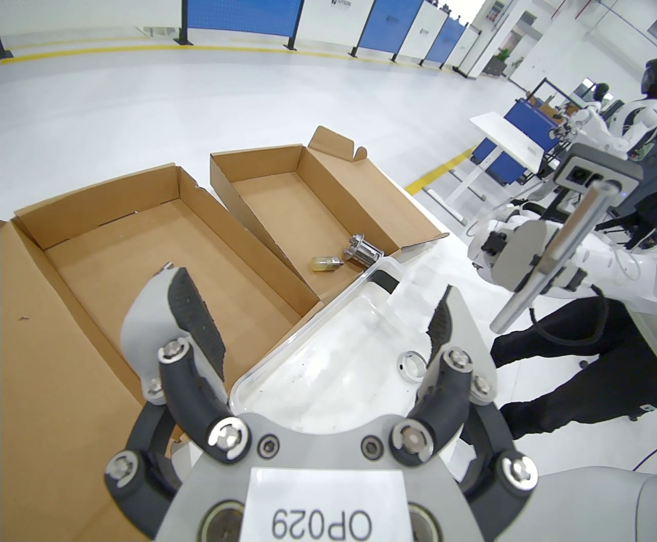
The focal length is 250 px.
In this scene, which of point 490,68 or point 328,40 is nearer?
point 328,40

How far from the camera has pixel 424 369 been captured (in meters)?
0.396

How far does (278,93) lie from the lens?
7.189 feet

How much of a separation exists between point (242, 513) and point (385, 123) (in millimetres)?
3225

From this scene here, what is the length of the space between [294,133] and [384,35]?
3397 millimetres

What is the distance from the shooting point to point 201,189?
0.370 m

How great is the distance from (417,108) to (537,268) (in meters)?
4.125

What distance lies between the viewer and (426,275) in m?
0.544

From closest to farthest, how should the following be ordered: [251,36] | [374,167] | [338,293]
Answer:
1. [338,293]
2. [374,167]
3. [251,36]

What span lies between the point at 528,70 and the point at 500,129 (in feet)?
18.665

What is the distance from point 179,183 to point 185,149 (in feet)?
4.354

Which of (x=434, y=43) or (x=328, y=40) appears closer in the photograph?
(x=328, y=40)

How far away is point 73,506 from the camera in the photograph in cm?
16.6

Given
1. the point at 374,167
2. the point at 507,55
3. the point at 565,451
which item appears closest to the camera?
the point at 374,167

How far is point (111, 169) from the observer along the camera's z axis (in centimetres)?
117.6

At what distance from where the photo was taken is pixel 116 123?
1.345 meters

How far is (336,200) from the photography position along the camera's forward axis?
521mm

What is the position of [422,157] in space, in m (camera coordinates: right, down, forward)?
(1.083, -1.256, 2.534)

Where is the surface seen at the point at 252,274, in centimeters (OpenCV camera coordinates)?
(-10.6, -0.4, 38.7)

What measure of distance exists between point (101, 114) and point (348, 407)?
6.623 ft

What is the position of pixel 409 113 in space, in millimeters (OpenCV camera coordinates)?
(1167, -2121, 3106)

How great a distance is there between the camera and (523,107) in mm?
2181

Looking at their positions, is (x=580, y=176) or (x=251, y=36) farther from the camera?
(x=251, y=36)
